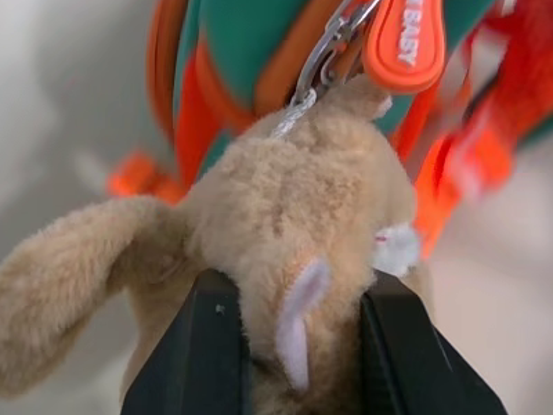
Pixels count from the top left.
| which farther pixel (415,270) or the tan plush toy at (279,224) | pixel (415,270) |
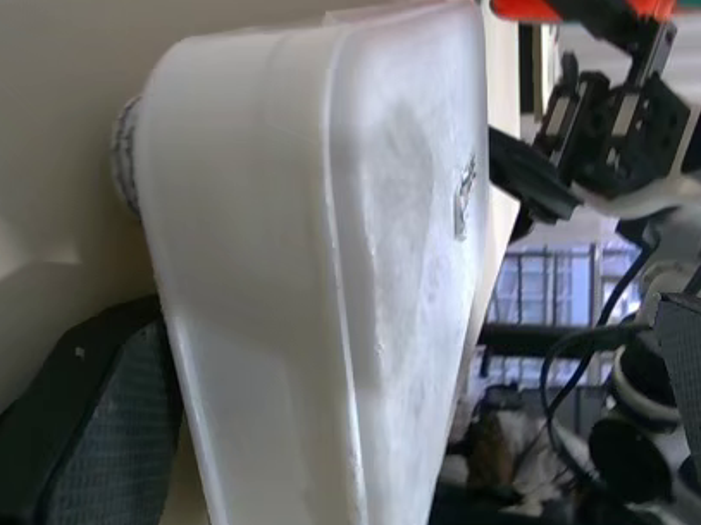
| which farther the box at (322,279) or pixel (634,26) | pixel (634,26) |
